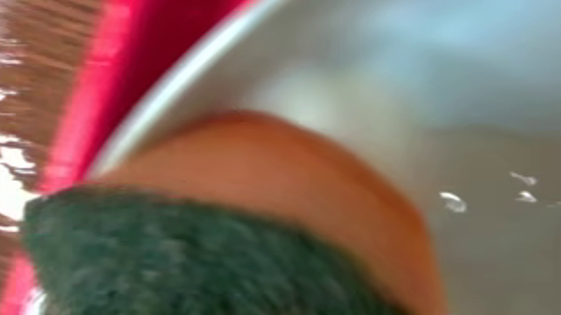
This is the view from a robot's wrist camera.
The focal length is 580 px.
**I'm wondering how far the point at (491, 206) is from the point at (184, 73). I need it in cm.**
about 4.9 centimeters

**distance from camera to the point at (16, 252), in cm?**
about 9.6 centimeters

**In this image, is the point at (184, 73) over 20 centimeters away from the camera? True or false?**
false

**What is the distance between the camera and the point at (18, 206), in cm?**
about 9.2 centimeters

